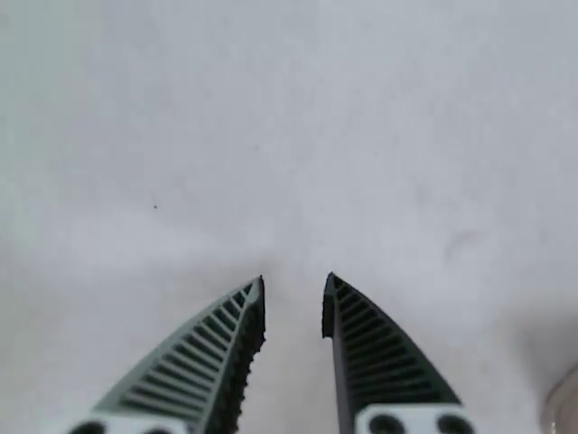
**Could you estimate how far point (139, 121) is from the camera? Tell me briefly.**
The camera sees point (139, 121) at a depth of 13 centimeters.

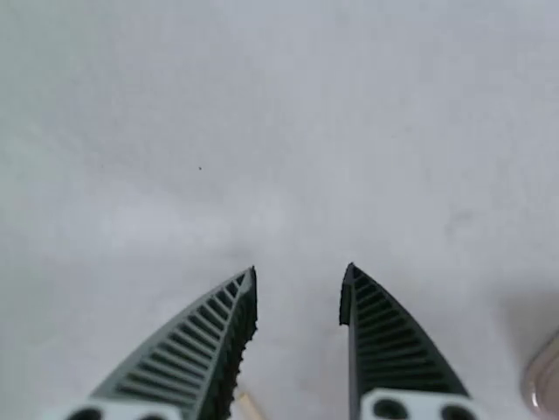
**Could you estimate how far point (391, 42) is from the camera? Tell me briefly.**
The camera sees point (391, 42) at a depth of 15 centimeters.

